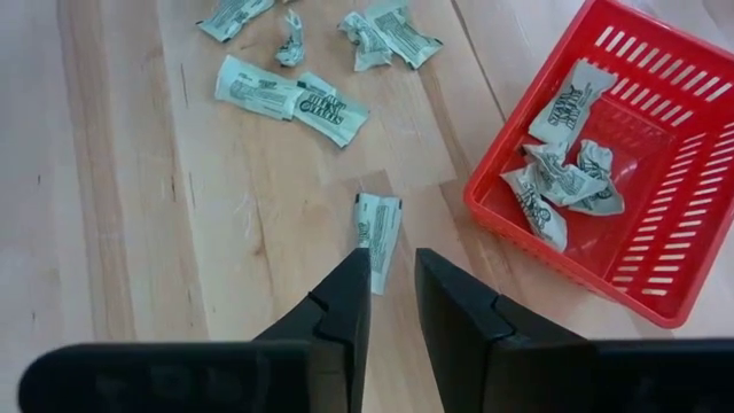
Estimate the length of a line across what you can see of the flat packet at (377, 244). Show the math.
Actual size ≈ 2.4 cm
Edges: (356, 241), (395, 247)
Apparent size = √((395 - 356)² + (247 - 241)²) = 39 px
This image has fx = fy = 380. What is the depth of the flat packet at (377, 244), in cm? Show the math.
Depth = focal length · actual size / apparent size = 380 · 2.4 / 39 = 23.4 cm
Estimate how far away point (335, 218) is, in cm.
24.1
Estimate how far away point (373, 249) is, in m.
0.231
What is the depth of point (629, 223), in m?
0.230
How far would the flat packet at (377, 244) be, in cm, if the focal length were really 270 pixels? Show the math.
Depth = focal length · actual size / apparent size = 270 · 2.4 / 39 = 16.6 cm
